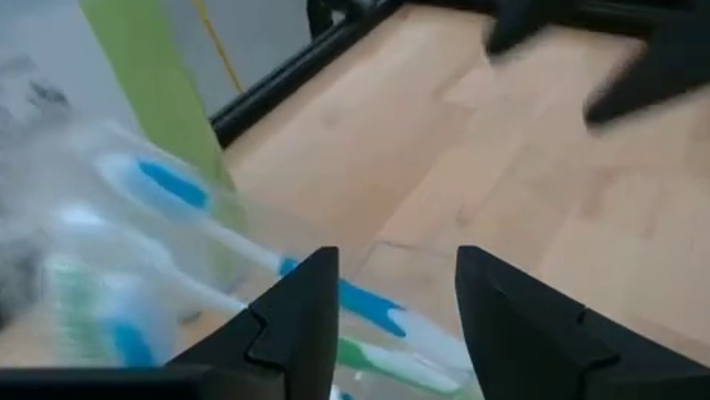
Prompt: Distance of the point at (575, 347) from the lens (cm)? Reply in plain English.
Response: The point at (575, 347) sits 6.4 centimeters from the camera.

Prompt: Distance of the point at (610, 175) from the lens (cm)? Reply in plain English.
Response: The point at (610, 175) sits 31.7 centimeters from the camera.

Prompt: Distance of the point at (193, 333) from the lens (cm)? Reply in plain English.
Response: The point at (193, 333) sits 27.4 centimeters from the camera.

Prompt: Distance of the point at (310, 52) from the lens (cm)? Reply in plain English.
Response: The point at (310, 52) sits 46.0 centimeters from the camera.

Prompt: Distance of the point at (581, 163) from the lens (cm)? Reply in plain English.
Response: The point at (581, 163) sits 32.9 centimeters from the camera.

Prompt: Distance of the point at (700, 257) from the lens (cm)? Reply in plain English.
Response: The point at (700, 257) sits 26.6 centimeters from the camera.

